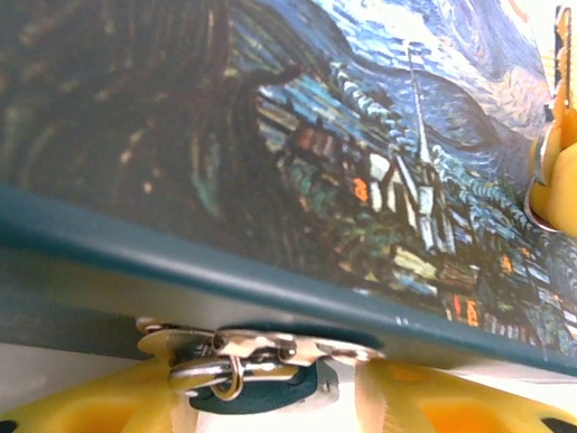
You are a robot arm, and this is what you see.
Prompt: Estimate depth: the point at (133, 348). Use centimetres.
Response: 8.6 centimetres

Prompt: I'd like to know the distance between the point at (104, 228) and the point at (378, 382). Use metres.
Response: 0.060 metres

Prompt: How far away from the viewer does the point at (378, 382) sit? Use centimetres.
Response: 7.7 centimetres

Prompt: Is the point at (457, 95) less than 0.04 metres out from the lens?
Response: no

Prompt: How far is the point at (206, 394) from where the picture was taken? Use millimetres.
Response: 82 millimetres

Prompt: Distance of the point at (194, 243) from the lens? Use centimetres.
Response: 3.8 centimetres

